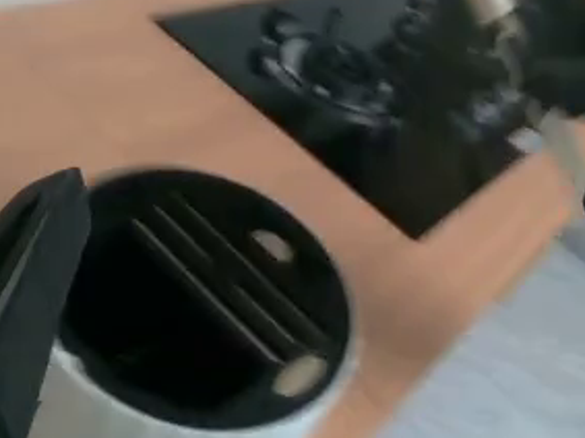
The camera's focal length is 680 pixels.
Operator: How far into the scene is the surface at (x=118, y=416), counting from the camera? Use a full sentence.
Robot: The z-distance from the camera to the surface at (x=118, y=416) is 23.7 centimetres.
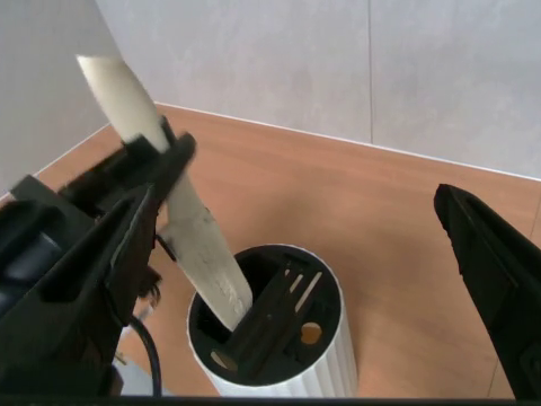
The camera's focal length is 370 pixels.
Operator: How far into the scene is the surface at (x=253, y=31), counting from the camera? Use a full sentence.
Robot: The z-distance from the camera to the surface at (x=253, y=31) is 76.9 centimetres.
